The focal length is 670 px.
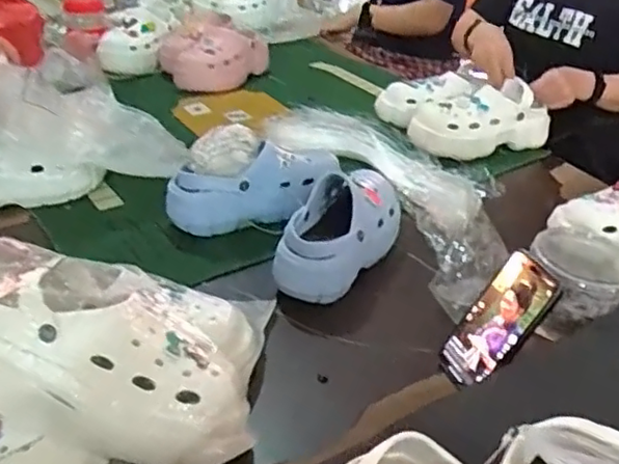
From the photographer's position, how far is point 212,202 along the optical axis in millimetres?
936

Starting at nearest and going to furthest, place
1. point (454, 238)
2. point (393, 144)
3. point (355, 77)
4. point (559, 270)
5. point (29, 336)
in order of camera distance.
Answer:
point (29, 336) < point (559, 270) < point (454, 238) < point (393, 144) < point (355, 77)

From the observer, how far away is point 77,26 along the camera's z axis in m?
1.44

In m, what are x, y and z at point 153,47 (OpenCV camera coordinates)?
(-0.326, -0.387, 1.421)

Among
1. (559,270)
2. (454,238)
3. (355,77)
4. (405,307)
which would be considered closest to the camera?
(559,270)

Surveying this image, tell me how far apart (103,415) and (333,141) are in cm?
71.9

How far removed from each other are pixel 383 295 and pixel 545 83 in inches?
23.41

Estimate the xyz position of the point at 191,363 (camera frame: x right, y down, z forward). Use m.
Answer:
(-0.108, 0.121, 0.622)

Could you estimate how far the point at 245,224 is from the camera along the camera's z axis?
0.97 metres

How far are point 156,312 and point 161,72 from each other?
3.029ft

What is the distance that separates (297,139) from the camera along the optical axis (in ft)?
3.86

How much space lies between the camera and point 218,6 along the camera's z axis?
1708mm

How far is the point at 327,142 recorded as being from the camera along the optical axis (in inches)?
46.54

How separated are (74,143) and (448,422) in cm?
69.1

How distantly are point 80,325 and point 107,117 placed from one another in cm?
57.0

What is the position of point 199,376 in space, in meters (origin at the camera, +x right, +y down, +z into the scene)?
(-0.100, 0.132, 0.617)

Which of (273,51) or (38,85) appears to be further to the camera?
(273,51)

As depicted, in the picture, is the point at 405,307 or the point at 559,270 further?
the point at 405,307

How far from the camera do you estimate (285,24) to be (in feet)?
5.89

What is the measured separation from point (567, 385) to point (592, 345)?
74 mm

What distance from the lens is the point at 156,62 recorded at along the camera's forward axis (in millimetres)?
1447

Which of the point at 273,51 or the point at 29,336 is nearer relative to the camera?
the point at 29,336

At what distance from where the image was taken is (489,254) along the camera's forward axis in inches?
36.71
